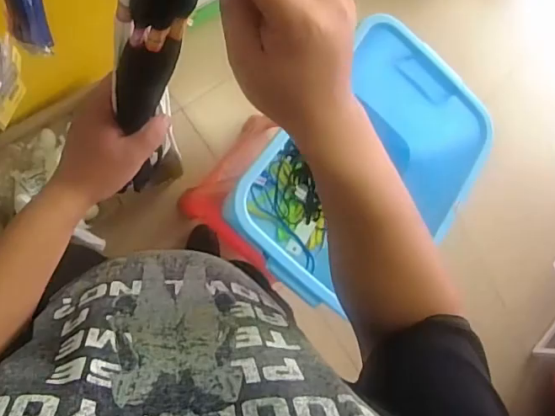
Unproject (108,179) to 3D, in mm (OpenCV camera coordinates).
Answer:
(-141, -23, 415)

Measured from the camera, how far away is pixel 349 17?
0.280 meters

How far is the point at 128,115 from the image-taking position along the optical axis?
0.414m

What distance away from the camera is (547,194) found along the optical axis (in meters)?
2.138

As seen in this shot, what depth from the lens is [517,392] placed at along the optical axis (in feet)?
6.325

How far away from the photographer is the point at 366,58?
3.209ft

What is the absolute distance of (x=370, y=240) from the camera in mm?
354

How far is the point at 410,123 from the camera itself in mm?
1080

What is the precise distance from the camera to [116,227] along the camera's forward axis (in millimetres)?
1457

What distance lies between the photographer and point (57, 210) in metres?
0.398
